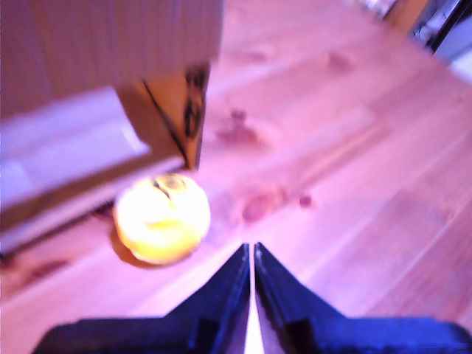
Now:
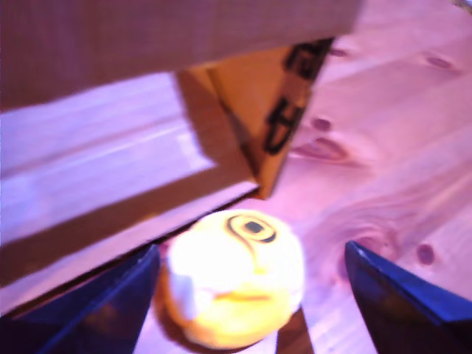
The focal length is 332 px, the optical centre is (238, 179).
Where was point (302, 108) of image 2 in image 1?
[201, 107]
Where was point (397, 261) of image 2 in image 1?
[285, 207]
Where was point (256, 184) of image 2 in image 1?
[184, 160]
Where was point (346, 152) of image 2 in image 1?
[256, 134]
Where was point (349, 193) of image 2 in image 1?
[255, 164]
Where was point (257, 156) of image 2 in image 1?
[182, 140]
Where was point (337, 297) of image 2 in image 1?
[239, 231]
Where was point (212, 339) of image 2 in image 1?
[150, 253]
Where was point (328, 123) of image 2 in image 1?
[244, 113]
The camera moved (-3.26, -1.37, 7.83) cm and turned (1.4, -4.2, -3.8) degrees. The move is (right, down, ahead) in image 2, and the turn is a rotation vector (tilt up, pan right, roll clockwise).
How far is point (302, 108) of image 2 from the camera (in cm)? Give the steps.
In image 1: (201, 107)
Lens distortion: small
Corrected for the turn = (201, 107) rotated by (-1.4, 4.2, 3.8) degrees = (230, 114)
Parallax in x = 230 − 302 = -72 px
Pixels from centre = 230 − 238 = -8 px
Depth = (focal length × move right − pixels from centre × move ahead) / parallax = (332 × (-3.26) − (-8) × 7.83) / (-72) = (-1082.32 − (-62.64)) / (-72) = -1019.68 / (-72) = 14.2 cm
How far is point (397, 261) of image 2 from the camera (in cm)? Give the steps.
In image 1: (285, 207)
Lens distortion: small
Corrected for the turn = (285, 207) rotated by (-1.4, 4.2, 3.8) degrees = (308, 220)
Parallax in x = 308 − 397 = -89 px
Pixels from centre = 308 − 238 = 70 px
Depth = (focal length × move right − pixels from centre × move ahead) / parallax = (332 × (-3.26) − 70 × 7.83) / (-89) = (-1082.32 − 548.1) / (-89) = -1630.42 / (-89) = 18.3 cm
